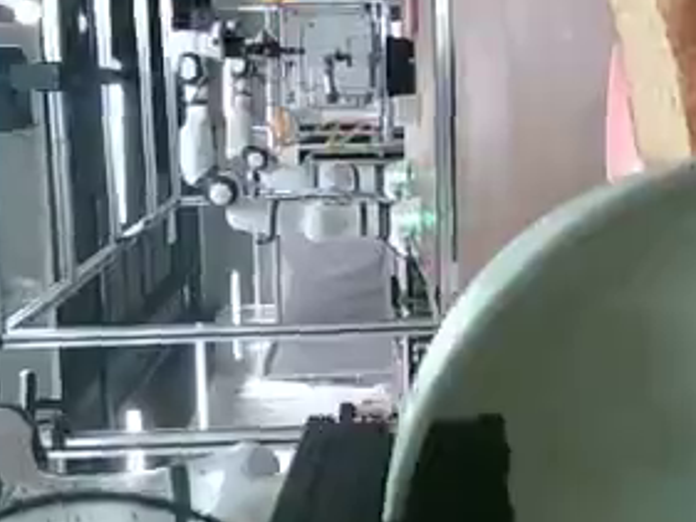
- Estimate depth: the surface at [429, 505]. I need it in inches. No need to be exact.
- About 5 in
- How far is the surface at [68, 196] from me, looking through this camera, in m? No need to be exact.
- About 3.43 m
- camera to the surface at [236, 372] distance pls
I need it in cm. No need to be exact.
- About 625 cm
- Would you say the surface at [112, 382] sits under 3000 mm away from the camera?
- No
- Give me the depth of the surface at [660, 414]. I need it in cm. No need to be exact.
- About 18 cm
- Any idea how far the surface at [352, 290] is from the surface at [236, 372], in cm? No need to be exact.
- About 249 cm
